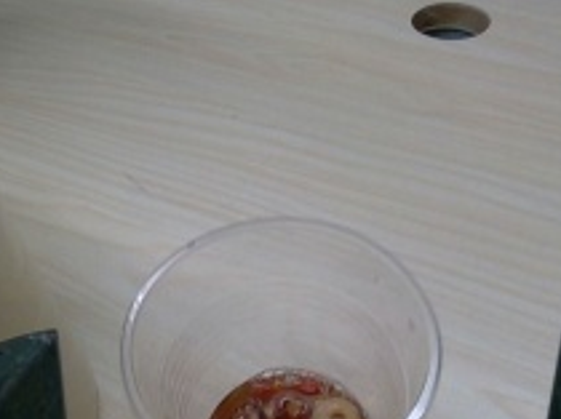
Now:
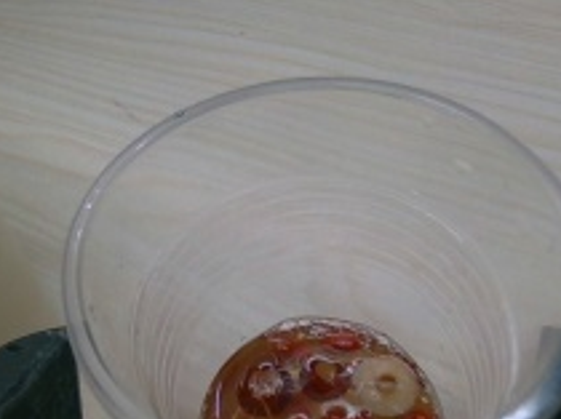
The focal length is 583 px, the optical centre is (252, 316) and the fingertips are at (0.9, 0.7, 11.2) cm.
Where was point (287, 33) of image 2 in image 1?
[273, 116]
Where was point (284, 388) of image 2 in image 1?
out of view
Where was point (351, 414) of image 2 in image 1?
out of view
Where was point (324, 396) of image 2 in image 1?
out of view
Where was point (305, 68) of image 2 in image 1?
[287, 149]
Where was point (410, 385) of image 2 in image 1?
out of view
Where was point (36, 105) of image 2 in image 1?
[61, 177]
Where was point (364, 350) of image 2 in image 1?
[323, 395]
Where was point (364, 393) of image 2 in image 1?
out of view
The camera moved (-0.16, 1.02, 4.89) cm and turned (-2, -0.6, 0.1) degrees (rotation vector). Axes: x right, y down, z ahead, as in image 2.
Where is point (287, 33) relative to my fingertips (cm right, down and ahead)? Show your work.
Match in image 1: (273, 116)
Lens distortion: small
Without the rotation = (273, 116) rotated by (2, 0.6, -0.1) degrees = (279, 93)
Shift in y = 93 - 33 = 60 px
Pixels from centre = 93 - 316 = -223 px
Depth = (focal length * move down - pixels from centre * move ahead) / shift = (583 * 1.02 - (-223) * 4.89) / 60 = (594.66 - (-1090.47)) / 60 = 1685.13 / 60 = 28.1 cm
Right of the camera = (x - centre x) * depth / focal length = (287 - 252) * 28.1 / 583 = 1.7 cm
Down from the camera = (y - centre y) * depth / focal length = (33 - 316) * 28.1 / 583 = -13.6 cm
From the fingertips = (right, down, depth) - fingertips = (1.7, -13.6, 28.1) - (0.9, 0.7, 11.2) = (0.8, -14.3, 16.9) cm
If I closed now, would that point be between the fingertips? no
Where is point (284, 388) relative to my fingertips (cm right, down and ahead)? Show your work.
Match in image 1: out of view, so can't triangulate
Depth: about 11.7 cm
Right of the camera = (x - centre x) * depth / focal length = (284 - 252) * 11.7 / 583 = 0.6 cm
Down from the camera = (y - centre y) * depth / focal length = (388 - 316) * 11.7 / 583 = 1.4 cm
From the fingertips = (right, down, depth) - fingertips = (0.6, 1.4, 11.7) - (0.9, 0.7, 11.2) = (-0.3, 0.7, 0.5) cm
If I closed now, would that point be between the fingertips? yes
